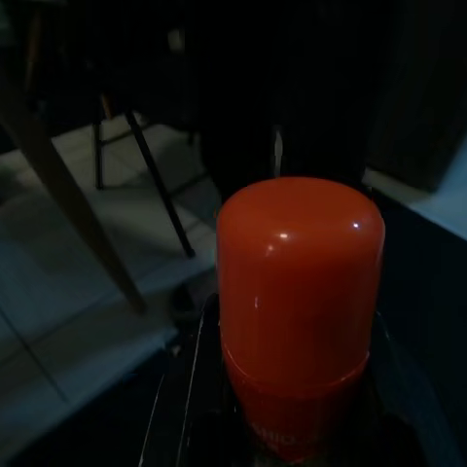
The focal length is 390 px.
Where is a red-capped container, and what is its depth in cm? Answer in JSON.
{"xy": [300, 240], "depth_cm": 5.7}
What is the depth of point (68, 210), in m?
0.617
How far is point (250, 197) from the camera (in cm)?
6.7
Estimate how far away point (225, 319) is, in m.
0.065
